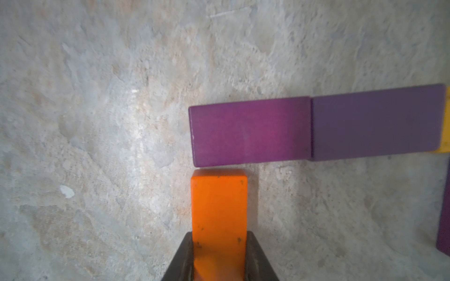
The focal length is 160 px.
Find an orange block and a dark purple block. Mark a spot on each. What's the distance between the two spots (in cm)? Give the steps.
Orange block: at (219, 202), depth ~ 8.1 cm
Dark purple block: at (377, 123), depth ~ 8.0 cm
Difference across the image ~ 8.9 cm
Depth difference = 8.1 - 8.0 = 0.1 cm
Straight-line distance = sqrt(difference across the image**2 + depth difference**2) = sqrt(8.9**2 + 0.1**2) = 8.9 cm
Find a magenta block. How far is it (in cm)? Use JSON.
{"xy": [250, 131], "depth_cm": 8.2}
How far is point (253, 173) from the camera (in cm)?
10.0
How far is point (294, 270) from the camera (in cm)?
10.7
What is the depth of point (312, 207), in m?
0.10
